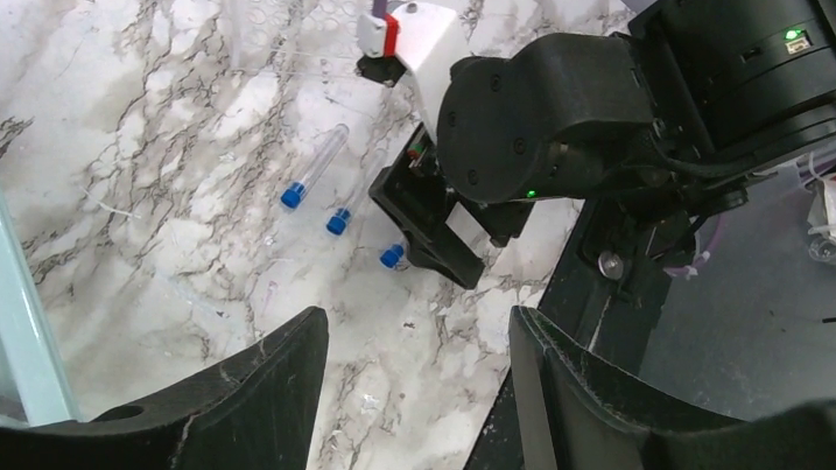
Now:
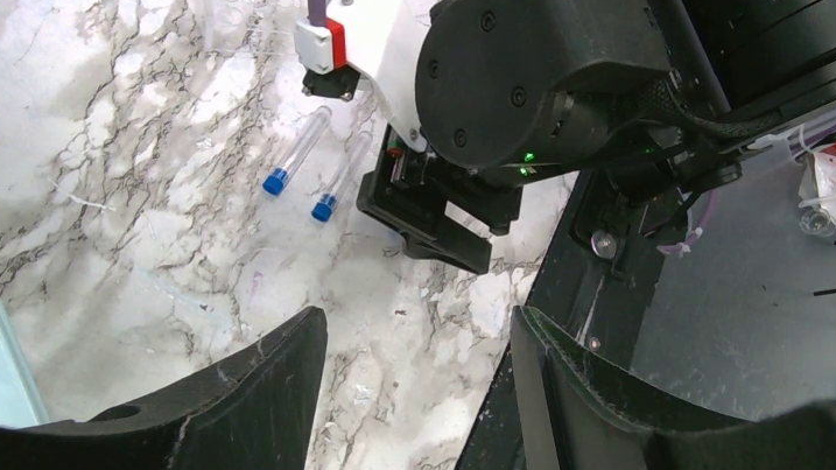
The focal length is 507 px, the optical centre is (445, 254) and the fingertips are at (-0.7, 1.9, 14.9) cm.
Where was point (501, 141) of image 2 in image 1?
[506, 182]
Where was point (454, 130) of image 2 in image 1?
[467, 170]
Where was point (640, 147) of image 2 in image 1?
[634, 184]
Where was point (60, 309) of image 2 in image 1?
[84, 311]
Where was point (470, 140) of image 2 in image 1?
[481, 179]
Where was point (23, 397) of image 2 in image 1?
[57, 390]
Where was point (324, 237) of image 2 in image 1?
[338, 250]
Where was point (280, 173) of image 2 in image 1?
[297, 187]
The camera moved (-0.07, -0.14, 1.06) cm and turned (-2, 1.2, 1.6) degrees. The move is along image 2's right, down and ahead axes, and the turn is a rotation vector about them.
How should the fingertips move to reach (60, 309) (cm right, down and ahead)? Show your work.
Same point in image 1: (84, 311)
Lens distortion: small, but the point shifts too little to triangulate reliably
Depth ≈ 28.9 cm
Right of the camera ≈ -22.3 cm
Down from the camera ≈ 3.2 cm
Offset = (right, down, depth) - fingertips = (-22.3, 3.2, 28.9) - (-0.7, 1.9, 14.9) = (-21.6, 1.3, 14.0) cm
Between the fingers? no
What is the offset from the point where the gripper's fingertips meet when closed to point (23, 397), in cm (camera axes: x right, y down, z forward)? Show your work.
Same point in image 1: (57, 390)
Lens distortion: small
Without the rotation = (57, 390) rotated by (2, -1.2, -1.6) degrees = (47, 384)
Shift in x = 47 - 23 = 24 px
Pixels from centre = 47 - 445 = -398 px
Depth = (focal length * move right - pixels from centre * move ahead) / shift = (507 * (-0.07) - (-398) * 1.06) / 24 = (-35.49 - (-421.88)) / 24 = 386.39 / 24 = 16.1 cm
Right of the camera ≈ -13.6 cm
Down from the camera ≈ 4.6 cm
Offset = (right, down, depth) - fingertips = (-13.6, 4.6, 16.1) - (-0.7, 1.9, 14.9) = (-12.9, 2.7, 1.2) cm
Between the fingers? no
